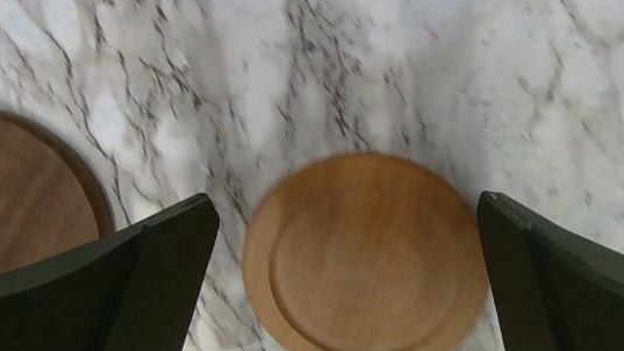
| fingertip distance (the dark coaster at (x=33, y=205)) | 11.7 centimeters |
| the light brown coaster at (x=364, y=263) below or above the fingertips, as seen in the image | below |
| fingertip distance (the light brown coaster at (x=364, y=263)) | 2.7 centimeters |
